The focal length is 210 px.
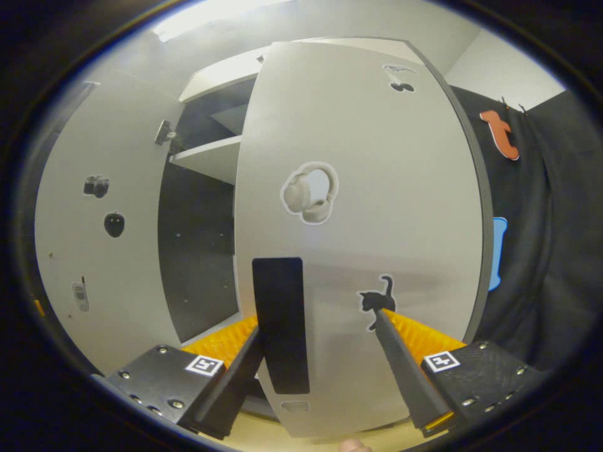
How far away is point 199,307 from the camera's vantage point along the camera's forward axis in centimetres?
38.2

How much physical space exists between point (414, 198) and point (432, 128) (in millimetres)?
97

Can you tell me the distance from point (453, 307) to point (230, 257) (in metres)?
0.52

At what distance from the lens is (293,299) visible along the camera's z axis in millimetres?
120

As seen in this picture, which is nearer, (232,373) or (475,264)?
(232,373)

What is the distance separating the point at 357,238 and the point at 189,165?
1.229 ft

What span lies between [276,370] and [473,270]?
0.20 meters

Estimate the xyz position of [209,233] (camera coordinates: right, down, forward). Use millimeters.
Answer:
(-222, 20, 451)

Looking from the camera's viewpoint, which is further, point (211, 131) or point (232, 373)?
point (211, 131)

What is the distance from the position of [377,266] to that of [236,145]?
0.29 meters

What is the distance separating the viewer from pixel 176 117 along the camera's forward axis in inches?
11.66

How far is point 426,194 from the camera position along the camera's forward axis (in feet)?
0.50

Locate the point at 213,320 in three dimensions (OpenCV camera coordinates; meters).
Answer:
(-0.224, 0.262, 0.420)

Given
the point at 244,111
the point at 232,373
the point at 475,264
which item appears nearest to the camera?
the point at 232,373

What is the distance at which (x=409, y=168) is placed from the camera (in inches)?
6.09

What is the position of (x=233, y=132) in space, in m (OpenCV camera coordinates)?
(-0.208, -0.311, 0.520)

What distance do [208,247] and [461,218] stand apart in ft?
1.57

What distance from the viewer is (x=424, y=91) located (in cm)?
16.1

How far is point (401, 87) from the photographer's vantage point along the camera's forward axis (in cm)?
16.3

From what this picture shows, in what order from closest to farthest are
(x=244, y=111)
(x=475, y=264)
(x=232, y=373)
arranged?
(x=232, y=373), (x=475, y=264), (x=244, y=111)

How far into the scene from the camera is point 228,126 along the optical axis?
1.555ft

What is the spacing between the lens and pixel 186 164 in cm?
35.0

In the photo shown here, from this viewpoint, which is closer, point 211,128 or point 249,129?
point 249,129
